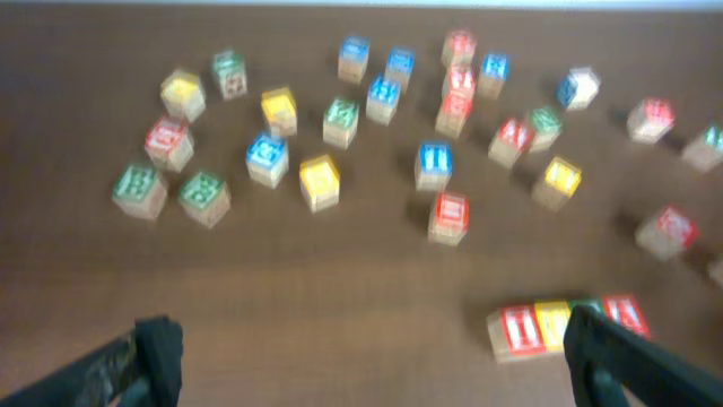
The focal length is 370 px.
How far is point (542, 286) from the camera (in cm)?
33.9
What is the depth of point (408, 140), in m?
0.419
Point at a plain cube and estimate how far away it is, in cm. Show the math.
Position in the image: (139, 190)
Edges: (128, 214), (154, 169)
Apparent size = √((154 - 128)² + (214 - 169)²) = 52 px
True size ≈ 4.9 cm
Distance from the camera = focal length · true size / apparent size = 370 · 4.9 / 52 = 34.9 cm
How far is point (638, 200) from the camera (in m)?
0.399
